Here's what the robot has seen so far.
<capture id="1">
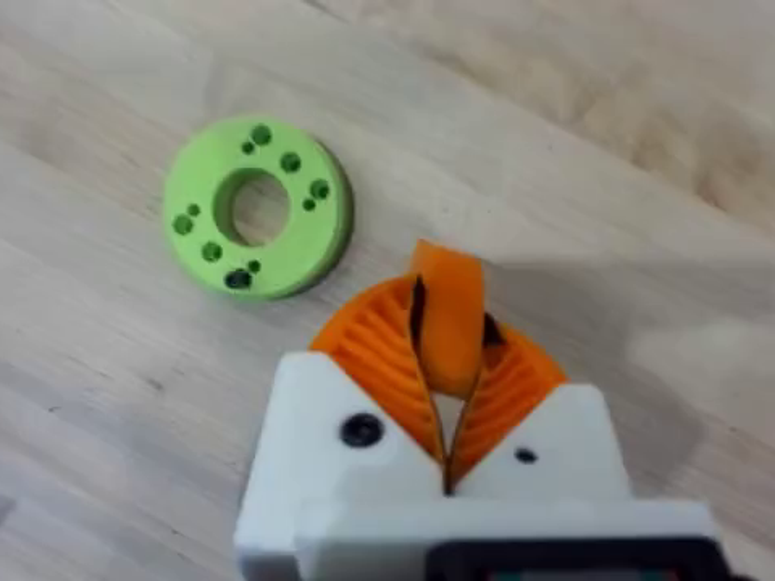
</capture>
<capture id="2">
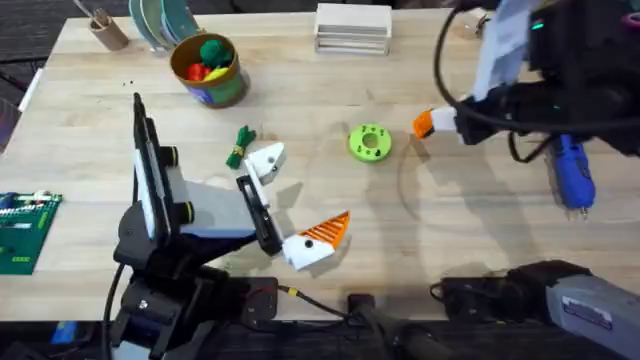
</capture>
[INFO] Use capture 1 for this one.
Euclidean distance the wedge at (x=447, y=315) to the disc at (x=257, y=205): 16.1 centimeters
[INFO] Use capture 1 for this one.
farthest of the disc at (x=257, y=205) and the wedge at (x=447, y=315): the disc
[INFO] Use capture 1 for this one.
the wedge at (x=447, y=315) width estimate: 2.3 centimeters
